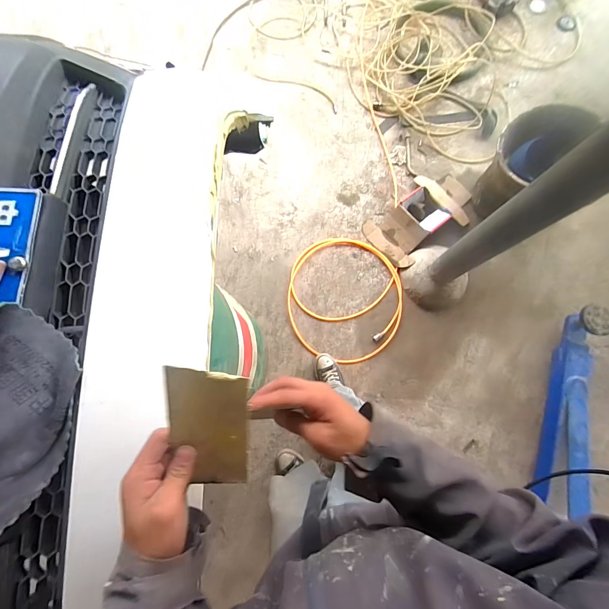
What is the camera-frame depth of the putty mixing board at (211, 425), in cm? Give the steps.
Edges: (204, 371), (204, 484)
Physical size across the line of sight ≈ 11.2 cm
Size in the image = 484 - 371 = 113 px
Focal length ≈ 320 px
Depth = focal length * physical size / size in the image = 320 * 11.2 / 113 = 31.7 cm
